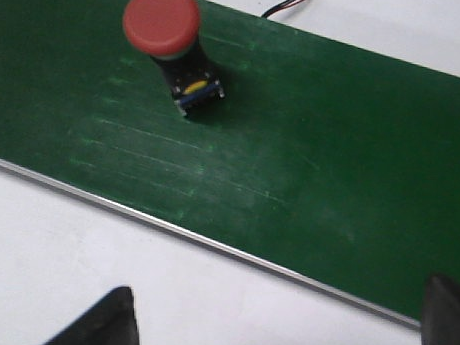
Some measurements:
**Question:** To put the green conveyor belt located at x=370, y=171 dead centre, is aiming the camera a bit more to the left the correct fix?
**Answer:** no

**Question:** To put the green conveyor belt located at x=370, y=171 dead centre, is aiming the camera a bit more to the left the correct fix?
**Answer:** no

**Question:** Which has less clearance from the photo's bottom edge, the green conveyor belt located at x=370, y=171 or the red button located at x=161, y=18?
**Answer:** the green conveyor belt

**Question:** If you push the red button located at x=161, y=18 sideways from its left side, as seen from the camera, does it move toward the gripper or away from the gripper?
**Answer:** toward the gripper

